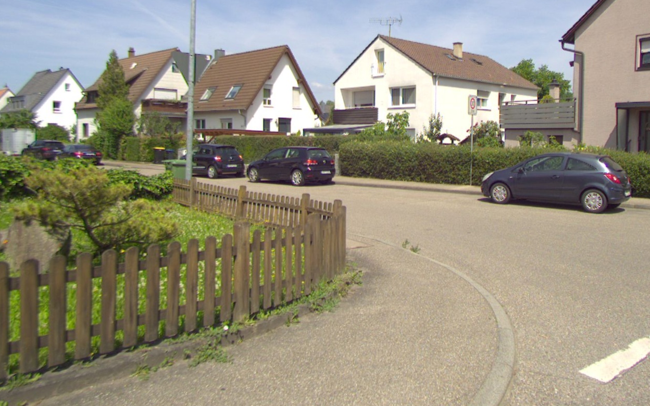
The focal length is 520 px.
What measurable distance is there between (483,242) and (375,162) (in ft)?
42.6

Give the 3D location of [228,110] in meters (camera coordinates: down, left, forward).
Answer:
(-7.17, 7.71, 41.72)

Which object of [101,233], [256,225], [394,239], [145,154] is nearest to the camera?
[101,233]

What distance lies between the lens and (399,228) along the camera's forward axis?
32.2ft

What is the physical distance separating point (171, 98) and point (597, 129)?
36385 millimetres

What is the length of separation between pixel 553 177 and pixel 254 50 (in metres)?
35.4

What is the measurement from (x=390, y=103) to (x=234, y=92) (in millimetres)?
16181

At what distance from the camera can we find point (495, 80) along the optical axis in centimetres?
3392

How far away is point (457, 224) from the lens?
10270mm

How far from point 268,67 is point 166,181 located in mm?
30938

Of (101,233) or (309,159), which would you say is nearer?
(101,233)

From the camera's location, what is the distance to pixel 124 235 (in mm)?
5988

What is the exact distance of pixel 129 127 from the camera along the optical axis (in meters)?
37.7

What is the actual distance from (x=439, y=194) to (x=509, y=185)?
2774mm

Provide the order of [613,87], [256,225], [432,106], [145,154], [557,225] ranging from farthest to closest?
[145,154]
[432,106]
[613,87]
[557,225]
[256,225]

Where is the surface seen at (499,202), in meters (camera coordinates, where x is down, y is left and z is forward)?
(0.00, -4.88, 14.15)

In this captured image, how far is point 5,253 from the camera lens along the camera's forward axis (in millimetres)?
5558

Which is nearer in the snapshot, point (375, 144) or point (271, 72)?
point (375, 144)

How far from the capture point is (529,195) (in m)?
13.7

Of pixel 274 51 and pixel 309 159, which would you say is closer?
pixel 309 159

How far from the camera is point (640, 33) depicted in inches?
729

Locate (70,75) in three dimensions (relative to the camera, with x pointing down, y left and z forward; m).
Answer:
(-15.36, 31.43, 65.58)

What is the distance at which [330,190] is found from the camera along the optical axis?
701 inches
